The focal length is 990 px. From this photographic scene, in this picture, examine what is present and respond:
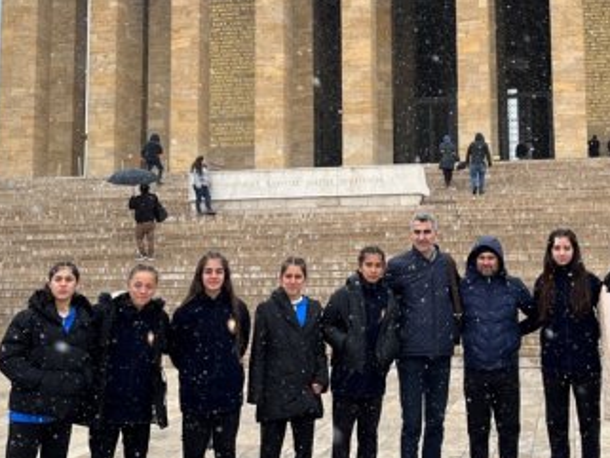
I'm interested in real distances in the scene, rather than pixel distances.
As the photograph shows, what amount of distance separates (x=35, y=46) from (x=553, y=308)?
83.1 feet

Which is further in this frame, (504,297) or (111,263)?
(111,263)

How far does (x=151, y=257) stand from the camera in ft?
49.8

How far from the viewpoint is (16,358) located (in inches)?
187

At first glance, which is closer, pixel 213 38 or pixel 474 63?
pixel 474 63

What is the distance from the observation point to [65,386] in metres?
4.79

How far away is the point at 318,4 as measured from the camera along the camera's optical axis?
30724 mm

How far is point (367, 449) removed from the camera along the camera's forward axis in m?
5.53

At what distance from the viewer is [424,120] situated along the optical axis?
30911mm

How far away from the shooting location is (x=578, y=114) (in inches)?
972

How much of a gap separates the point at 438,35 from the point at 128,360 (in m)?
27.9

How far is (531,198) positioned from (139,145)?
15.9 meters

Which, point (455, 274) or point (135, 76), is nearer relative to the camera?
point (455, 274)

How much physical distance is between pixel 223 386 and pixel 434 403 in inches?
49.9

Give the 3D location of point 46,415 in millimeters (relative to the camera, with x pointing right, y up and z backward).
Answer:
(-1199, -861, -4797)

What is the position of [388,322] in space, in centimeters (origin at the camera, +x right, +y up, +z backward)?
(46, -51, -549)

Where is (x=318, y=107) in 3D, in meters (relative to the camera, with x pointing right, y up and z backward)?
(0.41, 3.74, -30.22)

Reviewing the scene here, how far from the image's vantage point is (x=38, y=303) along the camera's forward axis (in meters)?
4.84

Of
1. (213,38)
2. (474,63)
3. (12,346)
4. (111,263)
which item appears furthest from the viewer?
(213,38)

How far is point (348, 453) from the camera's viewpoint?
549cm

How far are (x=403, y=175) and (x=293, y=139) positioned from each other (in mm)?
11850

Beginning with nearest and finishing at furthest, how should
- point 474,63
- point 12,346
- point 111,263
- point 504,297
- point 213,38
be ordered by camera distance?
point 12,346
point 504,297
point 111,263
point 474,63
point 213,38

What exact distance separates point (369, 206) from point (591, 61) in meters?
12.8
